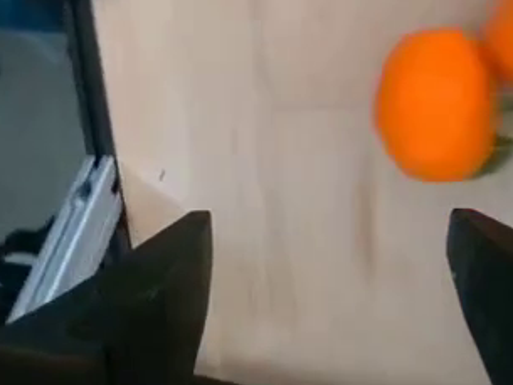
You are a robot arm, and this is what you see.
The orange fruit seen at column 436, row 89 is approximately 32 millimetres in width.
